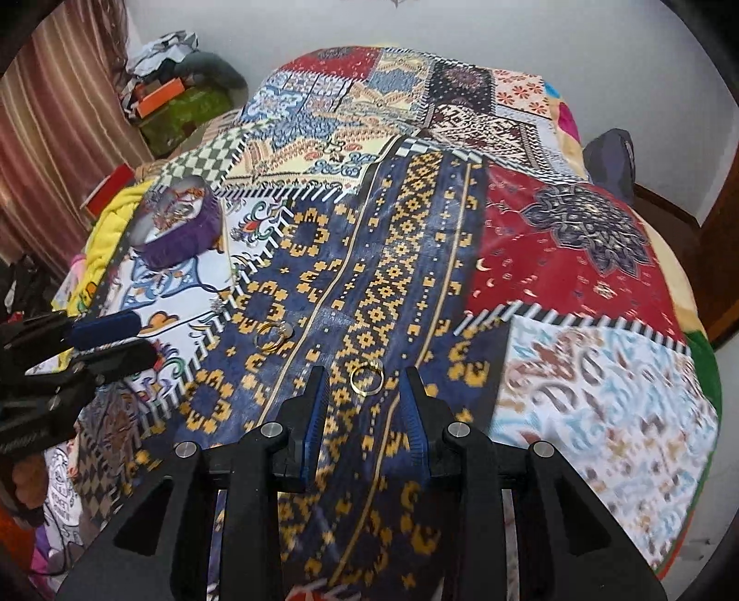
Give me the range from the camera to the patchwork bedspread at (578, 259). Round it. Spell it out. thirteen centimetres
From this vantage point, how far off is the point at (536, 303)? Round it. Spell it out. twelve centimetres
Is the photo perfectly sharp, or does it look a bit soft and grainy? A bit soft and grainy
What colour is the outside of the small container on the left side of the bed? The outside of the container is purple.
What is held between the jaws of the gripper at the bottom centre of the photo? Nothing, the jaws are open
Tell me how far into the scene the point at (118, 333) sits, measured from the camera. Round it. Spell it out. thirteen centimetres
